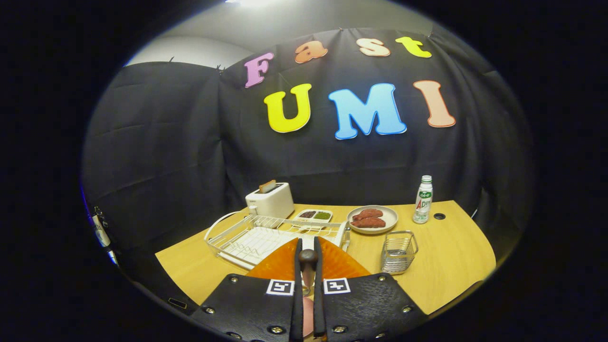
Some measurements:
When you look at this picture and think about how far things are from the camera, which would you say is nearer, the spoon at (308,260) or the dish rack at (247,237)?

the spoon

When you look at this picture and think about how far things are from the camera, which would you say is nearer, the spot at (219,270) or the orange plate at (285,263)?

the orange plate at (285,263)

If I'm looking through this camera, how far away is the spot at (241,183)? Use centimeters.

about 101.3 cm

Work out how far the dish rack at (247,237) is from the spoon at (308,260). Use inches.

about 20.0 in

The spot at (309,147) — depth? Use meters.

about 0.793 m

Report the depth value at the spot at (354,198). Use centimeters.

about 76.2 cm

